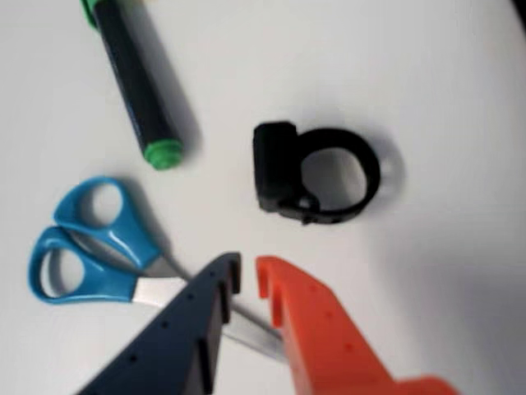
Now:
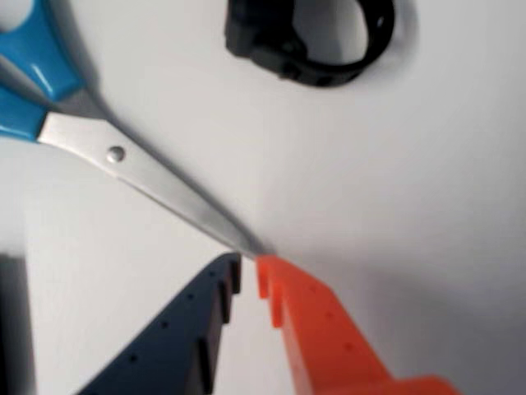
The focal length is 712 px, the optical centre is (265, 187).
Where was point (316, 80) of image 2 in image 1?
[330, 221]
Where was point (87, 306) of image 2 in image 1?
out of view
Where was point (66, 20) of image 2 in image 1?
[140, 202]
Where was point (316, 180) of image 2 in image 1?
[344, 294]
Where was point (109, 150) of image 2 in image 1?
hidden
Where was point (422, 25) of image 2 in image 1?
[406, 161]
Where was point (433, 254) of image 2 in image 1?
[443, 338]
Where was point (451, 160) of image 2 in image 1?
[446, 263]
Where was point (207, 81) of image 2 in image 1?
[249, 231]
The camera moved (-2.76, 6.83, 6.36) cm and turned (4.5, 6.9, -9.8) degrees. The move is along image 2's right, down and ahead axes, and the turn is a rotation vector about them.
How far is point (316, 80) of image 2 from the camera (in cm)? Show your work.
Same point in image 1: (330, 221)
Lens distortion: small
Corrected for the turn = (330, 221) rotated by (-4.5, -6.9, 9.8) degrees = (233, 280)
Shift in y = 280 - 80 = 200 px
Pixels from centre = 280 - 187 = 93 px
Depth = (focal length * move down - pixels from centre * move ahead) / shift = (712 * 6.83 - 93 * 6.36) / 200 = (4862.96 - 591.48) / 200 = 4271.48 / 200 = 21.4 cm
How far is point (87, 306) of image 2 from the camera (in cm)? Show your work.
Same point in image 1: out of view, so can't triangulate
Estimated depth ~ 20.8 cm
